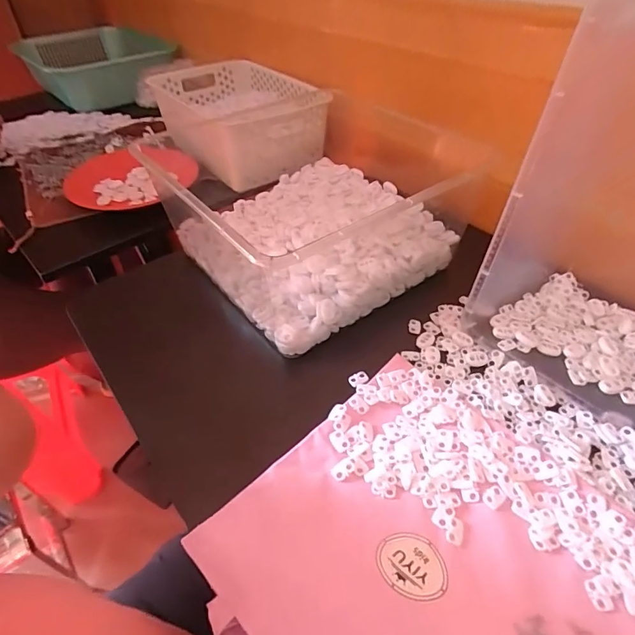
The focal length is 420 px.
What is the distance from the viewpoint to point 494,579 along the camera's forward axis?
0.282m

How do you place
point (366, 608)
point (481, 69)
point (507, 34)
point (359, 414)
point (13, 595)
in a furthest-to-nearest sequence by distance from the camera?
point (481, 69) > point (507, 34) > point (359, 414) > point (366, 608) > point (13, 595)

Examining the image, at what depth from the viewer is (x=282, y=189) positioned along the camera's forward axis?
581 millimetres

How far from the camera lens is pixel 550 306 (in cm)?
45.8

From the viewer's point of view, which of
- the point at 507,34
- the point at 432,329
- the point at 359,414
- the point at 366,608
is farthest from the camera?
the point at 507,34

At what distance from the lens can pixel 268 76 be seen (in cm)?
73.1

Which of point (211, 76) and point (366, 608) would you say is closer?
point (366, 608)

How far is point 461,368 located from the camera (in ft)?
1.350

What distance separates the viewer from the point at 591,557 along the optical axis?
289mm

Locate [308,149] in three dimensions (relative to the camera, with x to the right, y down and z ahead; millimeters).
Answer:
(-14, -273, 690)

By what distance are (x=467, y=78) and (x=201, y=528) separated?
809mm

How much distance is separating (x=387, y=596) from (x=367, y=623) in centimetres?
2.0

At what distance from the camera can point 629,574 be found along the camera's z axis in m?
0.280

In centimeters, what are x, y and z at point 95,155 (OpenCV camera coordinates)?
(-37.3, -27.2, 71.5)

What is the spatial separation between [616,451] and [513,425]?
8.0 cm

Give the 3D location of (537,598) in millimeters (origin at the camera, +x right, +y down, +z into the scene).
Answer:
(142, 182, 276)

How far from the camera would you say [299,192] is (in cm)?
56.5

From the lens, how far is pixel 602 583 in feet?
0.917

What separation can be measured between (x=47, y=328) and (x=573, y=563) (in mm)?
909

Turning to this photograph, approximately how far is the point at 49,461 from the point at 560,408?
113.6 cm

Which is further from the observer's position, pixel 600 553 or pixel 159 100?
pixel 159 100

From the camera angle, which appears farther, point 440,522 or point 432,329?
point 432,329

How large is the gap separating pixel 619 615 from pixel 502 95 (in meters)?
0.783
